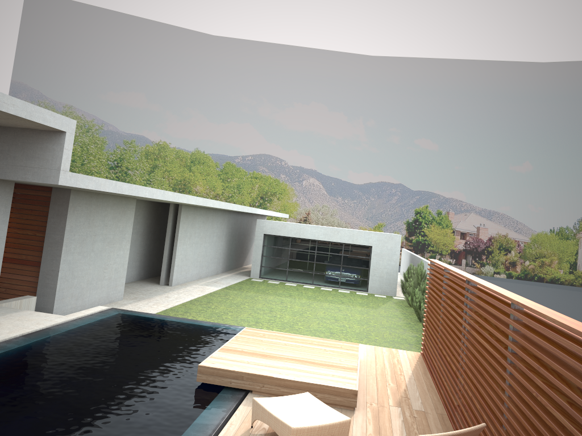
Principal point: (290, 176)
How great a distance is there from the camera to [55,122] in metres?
8.35

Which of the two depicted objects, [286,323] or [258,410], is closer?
[258,410]

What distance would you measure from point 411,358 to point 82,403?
5614 mm

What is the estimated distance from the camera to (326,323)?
1432 centimetres

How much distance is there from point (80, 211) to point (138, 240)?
6689 mm

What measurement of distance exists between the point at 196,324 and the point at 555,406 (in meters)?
7.63

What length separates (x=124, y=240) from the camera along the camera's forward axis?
46.7 feet

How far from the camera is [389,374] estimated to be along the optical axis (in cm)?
768

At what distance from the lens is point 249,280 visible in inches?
900

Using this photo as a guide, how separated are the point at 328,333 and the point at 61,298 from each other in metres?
6.55

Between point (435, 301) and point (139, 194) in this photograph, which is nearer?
point (435, 301)

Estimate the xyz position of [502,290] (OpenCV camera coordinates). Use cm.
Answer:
(191, 104, 454)

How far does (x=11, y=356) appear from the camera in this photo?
662cm

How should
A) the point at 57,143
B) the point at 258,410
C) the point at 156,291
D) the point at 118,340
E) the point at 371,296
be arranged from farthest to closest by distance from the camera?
the point at 371,296 → the point at 156,291 → the point at 57,143 → the point at 118,340 → the point at 258,410

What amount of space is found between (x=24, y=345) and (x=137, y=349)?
156 centimetres

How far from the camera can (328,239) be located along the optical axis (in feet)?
76.8

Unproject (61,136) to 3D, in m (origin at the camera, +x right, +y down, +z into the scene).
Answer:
(-3.95, -0.68, 8.66)

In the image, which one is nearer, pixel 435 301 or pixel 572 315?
pixel 435 301

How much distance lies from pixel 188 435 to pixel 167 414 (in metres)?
0.54

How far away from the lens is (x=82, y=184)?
9268 millimetres

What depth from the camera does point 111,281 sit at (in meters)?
13.7

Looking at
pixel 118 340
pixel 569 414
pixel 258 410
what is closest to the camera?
pixel 569 414

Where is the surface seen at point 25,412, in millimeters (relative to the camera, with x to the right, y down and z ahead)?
(-2634, 2353, 4990)
